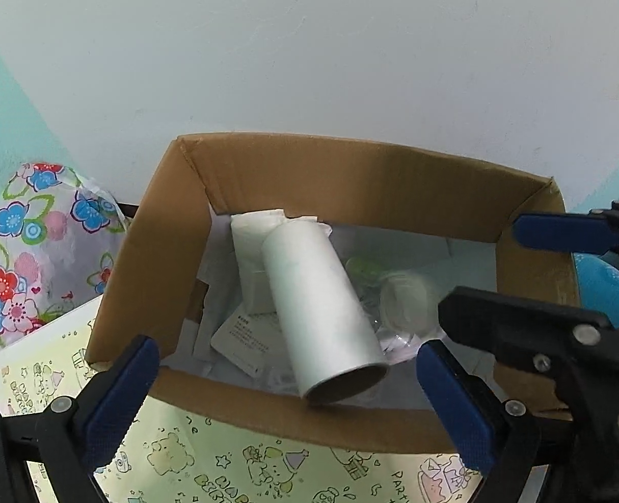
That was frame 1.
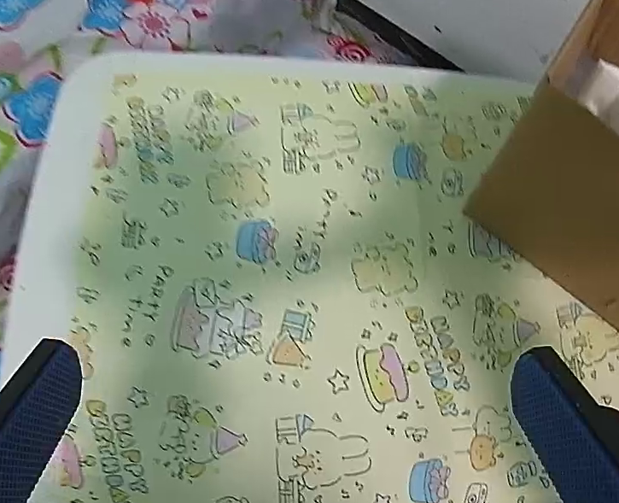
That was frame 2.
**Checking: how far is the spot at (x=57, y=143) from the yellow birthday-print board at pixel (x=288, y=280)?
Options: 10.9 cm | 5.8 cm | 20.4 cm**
20.4 cm

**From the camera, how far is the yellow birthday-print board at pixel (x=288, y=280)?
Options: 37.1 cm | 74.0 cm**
37.1 cm

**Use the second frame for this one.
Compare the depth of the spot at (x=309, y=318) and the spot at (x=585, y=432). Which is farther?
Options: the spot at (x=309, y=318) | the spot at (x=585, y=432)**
the spot at (x=309, y=318)

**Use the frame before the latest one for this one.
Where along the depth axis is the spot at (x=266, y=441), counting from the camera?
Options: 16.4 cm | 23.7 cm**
23.7 cm

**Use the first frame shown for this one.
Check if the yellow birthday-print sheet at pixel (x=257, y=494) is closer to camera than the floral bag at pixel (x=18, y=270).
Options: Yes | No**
Yes

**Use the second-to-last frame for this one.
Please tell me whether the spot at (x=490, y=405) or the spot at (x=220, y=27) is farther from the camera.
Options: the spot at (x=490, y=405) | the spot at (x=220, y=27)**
the spot at (x=220, y=27)

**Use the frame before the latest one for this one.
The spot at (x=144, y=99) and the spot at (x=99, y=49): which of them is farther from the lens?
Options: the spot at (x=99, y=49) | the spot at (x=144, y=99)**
the spot at (x=144, y=99)

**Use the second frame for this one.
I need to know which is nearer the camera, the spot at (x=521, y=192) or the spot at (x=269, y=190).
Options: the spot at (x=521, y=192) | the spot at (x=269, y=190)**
the spot at (x=521, y=192)

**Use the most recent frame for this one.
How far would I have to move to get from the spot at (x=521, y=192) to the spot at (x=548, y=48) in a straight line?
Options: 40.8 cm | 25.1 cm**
25.1 cm

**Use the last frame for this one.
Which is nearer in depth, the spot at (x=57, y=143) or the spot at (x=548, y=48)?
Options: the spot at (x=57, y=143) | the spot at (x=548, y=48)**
the spot at (x=57, y=143)

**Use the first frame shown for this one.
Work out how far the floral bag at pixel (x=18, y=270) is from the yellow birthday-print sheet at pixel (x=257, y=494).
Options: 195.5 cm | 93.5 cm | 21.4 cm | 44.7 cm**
44.7 cm

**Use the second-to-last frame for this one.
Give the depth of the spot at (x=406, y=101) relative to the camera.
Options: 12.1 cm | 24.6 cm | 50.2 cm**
24.6 cm

